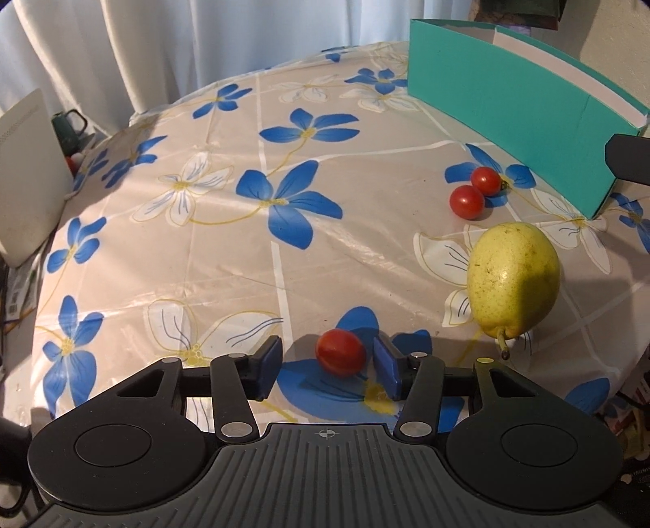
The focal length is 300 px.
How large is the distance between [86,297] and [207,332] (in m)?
0.144

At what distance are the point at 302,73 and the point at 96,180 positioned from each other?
359 mm

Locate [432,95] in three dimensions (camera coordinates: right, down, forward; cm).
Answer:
(13.4, -21.6, 32.0)

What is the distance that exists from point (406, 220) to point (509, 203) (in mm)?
102

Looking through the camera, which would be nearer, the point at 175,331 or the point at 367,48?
the point at 175,331

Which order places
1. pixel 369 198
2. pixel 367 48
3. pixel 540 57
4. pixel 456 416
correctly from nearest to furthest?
1. pixel 456 416
2. pixel 369 198
3. pixel 540 57
4. pixel 367 48

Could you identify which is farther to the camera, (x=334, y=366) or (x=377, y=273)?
(x=377, y=273)

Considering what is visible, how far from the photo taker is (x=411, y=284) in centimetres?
19.3

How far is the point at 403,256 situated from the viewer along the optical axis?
8.08 inches

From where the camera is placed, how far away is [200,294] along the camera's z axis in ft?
0.667

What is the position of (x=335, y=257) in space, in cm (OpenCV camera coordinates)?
(0.7, -0.7, 21.1)

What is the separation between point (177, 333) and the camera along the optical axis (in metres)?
0.186

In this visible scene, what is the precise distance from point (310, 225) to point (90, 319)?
206 mm

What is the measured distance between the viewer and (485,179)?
0.222 m

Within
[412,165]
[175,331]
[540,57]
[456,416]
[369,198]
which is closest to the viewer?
[456,416]

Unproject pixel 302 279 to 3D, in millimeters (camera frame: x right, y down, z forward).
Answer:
(-15, 7, 203)

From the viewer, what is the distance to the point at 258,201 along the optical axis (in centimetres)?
25.0

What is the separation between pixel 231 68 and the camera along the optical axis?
0.480m

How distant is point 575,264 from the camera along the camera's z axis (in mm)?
186

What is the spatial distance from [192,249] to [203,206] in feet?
0.160

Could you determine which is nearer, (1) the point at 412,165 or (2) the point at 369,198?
(2) the point at 369,198

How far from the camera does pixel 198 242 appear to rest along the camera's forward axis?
0.231 m

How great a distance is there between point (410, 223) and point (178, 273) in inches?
7.12
